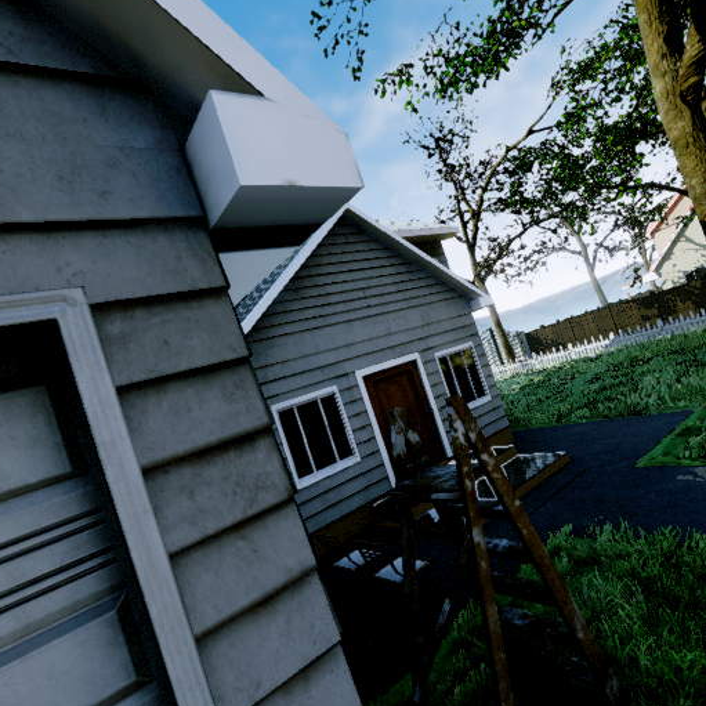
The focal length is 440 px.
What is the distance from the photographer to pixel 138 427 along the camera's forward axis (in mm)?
1235

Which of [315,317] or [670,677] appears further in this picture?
[315,317]

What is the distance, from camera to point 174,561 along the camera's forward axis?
121cm

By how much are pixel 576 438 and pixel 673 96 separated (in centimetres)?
589

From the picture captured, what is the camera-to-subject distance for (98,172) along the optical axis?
136 cm

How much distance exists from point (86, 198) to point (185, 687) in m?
1.42

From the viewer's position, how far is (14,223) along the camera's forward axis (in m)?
1.18

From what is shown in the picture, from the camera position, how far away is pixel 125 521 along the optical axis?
45.0 inches

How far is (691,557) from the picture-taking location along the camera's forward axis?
4189mm

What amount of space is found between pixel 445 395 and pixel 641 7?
21.6 ft

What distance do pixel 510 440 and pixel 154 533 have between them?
33.3ft

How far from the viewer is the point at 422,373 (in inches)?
357

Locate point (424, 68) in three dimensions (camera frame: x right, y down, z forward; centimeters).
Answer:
(156, -631, 1038)

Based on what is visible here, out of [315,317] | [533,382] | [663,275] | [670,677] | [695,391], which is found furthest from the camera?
[663,275]

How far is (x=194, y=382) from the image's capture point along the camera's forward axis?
137 centimetres

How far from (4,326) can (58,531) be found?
0.57m

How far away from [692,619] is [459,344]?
696cm

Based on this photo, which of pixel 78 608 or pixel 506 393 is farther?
pixel 506 393

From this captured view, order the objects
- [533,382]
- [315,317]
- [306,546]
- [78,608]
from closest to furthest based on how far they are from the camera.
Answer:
[78,608] < [306,546] < [315,317] < [533,382]

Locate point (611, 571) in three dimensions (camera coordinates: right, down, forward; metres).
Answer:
(2.42, 2.07, 4.17)

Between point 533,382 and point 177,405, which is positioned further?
point 533,382

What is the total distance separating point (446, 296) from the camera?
10181mm

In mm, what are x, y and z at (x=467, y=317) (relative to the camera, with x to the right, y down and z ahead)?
(2614, -791, 10422)
